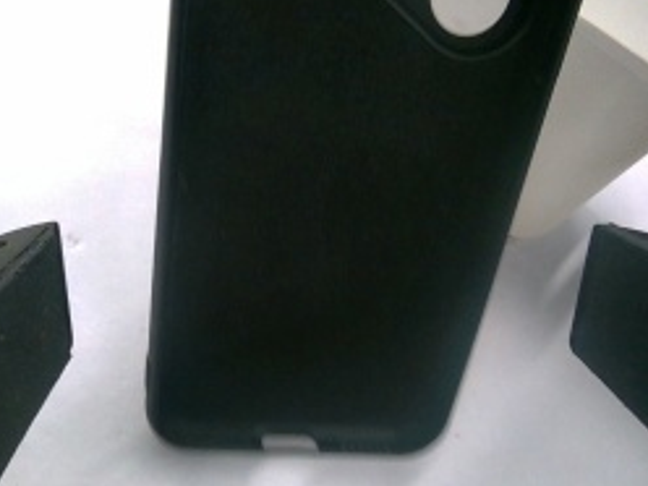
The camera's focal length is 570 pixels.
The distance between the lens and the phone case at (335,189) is 12cm.
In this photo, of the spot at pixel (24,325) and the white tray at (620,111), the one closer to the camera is the spot at pixel (24,325).
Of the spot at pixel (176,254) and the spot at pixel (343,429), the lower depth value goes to the spot at pixel (176,254).
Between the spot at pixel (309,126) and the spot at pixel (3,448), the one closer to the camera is the spot at pixel (3,448).
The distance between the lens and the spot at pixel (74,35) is 24cm.
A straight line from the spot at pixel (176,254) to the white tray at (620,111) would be 18cm long.
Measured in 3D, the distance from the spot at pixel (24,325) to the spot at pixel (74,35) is 21cm.
